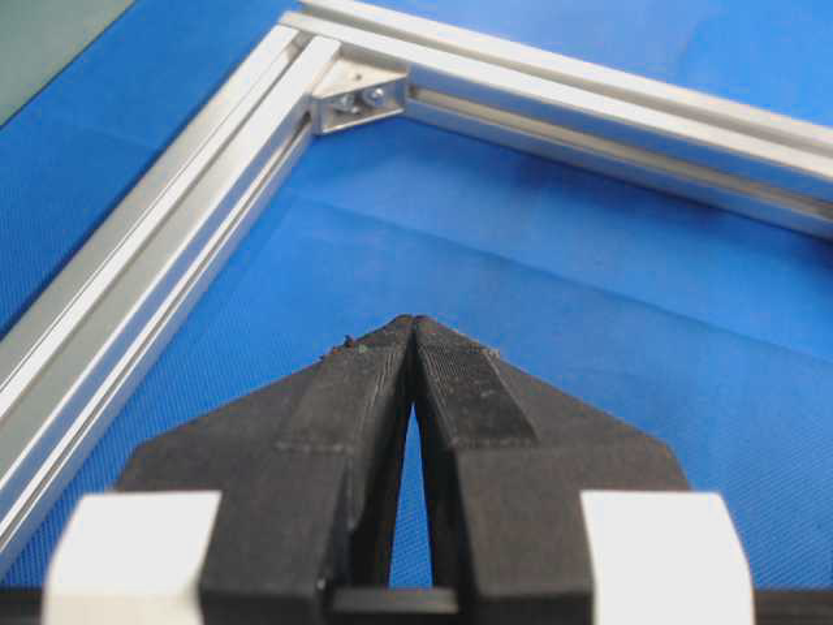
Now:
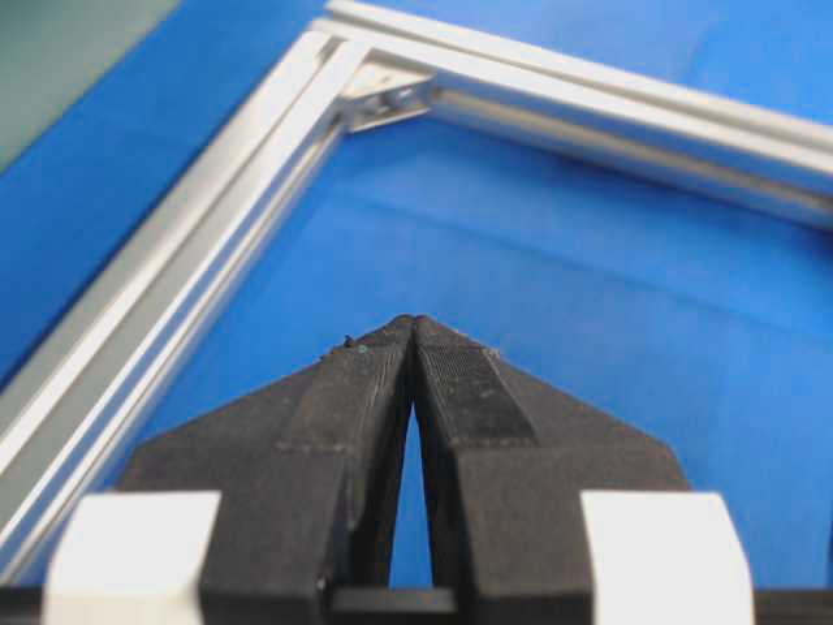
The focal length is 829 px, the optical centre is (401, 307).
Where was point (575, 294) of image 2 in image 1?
[558, 308]
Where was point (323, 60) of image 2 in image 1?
[291, 56]
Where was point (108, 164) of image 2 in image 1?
[61, 167]
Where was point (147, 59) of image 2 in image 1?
[107, 55]
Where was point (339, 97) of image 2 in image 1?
[308, 95]
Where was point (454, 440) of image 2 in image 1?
on the gripper
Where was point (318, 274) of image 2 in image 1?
[283, 285]
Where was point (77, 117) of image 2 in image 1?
[30, 117]
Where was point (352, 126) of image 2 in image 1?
[321, 128]
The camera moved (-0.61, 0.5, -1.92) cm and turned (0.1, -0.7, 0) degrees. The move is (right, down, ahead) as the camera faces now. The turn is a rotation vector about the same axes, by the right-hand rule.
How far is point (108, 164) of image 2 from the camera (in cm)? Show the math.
In image 1: (61, 167)
Lens distortion: small
With the camera's turn undone = (61, 167) rotated by (-0.1, 0.7, 0) degrees = (73, 169)
Shift in x = 73 - 108 = -35 px
Pixels from centre = 73 - 401 = -328 px
Depth = (focal length * move right - pixels from centre * move ahead) / shift = (829 * (-0.61) - (-328) * (-1.92)) / (-35) = (-505.69 - 629.76) / (-35) = -1135.45 / (-35) = 32.4 cm
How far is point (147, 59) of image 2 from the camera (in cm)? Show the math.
In image 1: (107, 55)
Lens distortion: small
With the camera's turn undone = (107, 55) rotated by (-0.1, 0.7, 0) degrees = (119, 58)
Shift in x = 119 - 147 = -28 px
Pixels from centre = 119 - 401 = -282 px
Depth = (focal length * move right - pixels from centre * move ahead) / shift = (829 * (-0.61) - (-282) * (-1.92)) / (-28) = (-505.69 - 541.44) / (-28) = -1047.13 / (-28) = 37.4 cm
